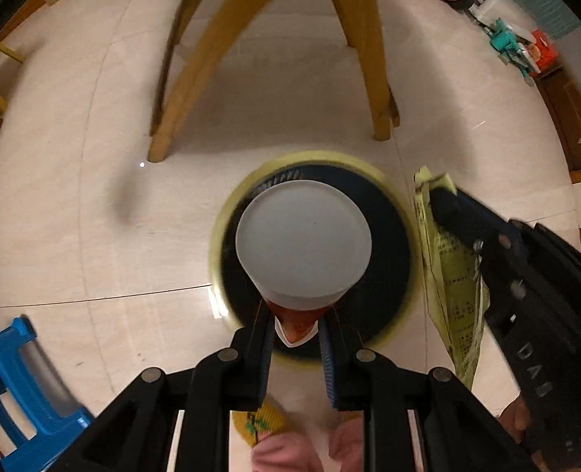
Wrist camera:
**Question:** Depth to the point at (320,218), please. Report lengths in centimeters.
**Answer:** 9.8 centimetres

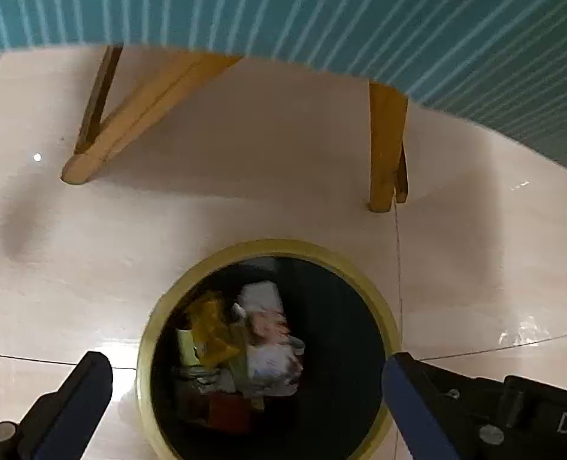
**Question:** Depth to the point at (128,344), please. Report lengths in centimeters.
**Answer:** 46.2 centimetres

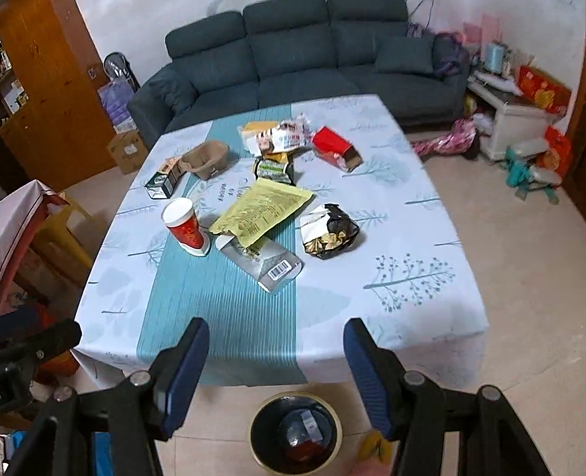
**Question:** Depth to the point at (90,180), please. Report lengths in centimeters.
**Answer:** 213.0 centimetres

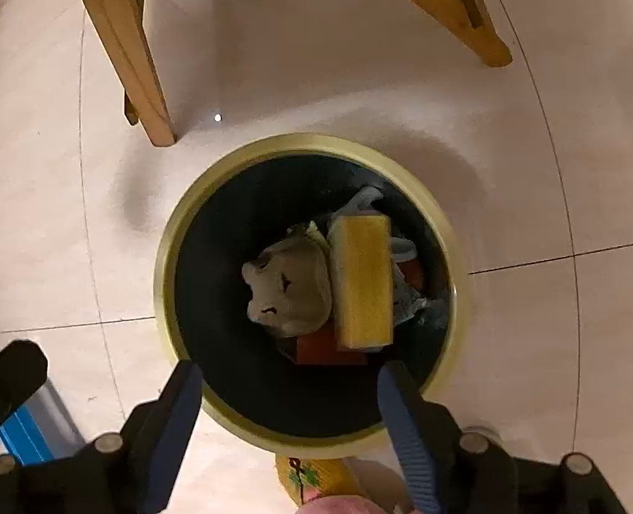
**Question:** Depth to the point at (207,401), please. Report lengths in centimeters.
**Answer:** 27.7 centimetres

